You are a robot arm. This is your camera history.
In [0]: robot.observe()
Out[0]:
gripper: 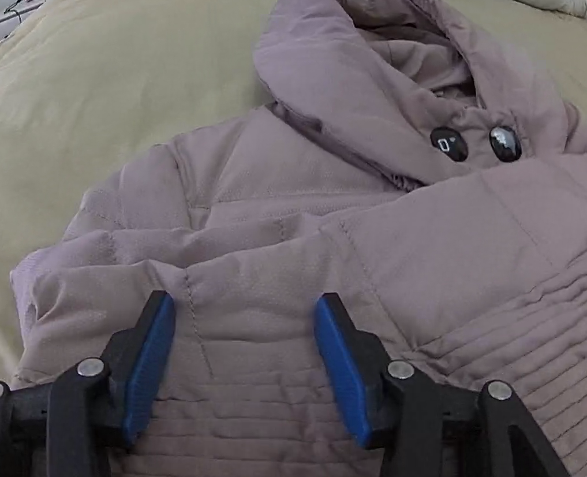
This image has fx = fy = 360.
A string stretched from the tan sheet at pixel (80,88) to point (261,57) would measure 186 millimetres.
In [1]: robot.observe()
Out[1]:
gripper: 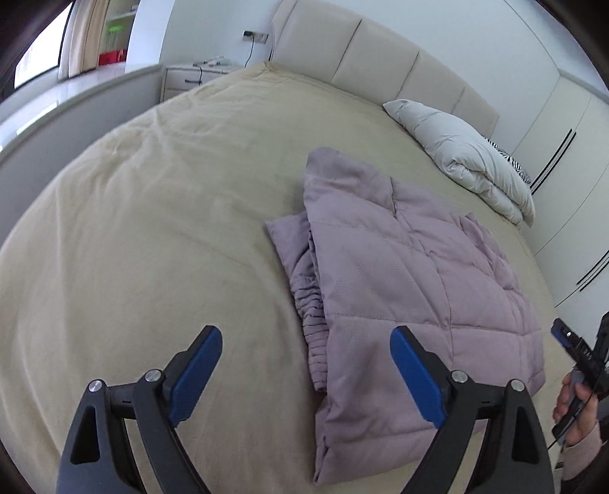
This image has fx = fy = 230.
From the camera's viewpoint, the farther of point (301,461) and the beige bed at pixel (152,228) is the beige bed at pixel (152,228).
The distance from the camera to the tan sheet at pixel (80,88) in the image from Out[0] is 270 millimetres.
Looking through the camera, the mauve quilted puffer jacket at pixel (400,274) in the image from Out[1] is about 158 millimetres away.
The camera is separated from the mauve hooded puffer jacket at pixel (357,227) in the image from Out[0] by 131 millimetres.
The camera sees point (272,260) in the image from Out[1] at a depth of 198 millimetres.
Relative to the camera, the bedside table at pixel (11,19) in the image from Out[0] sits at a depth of 830 millimetres.
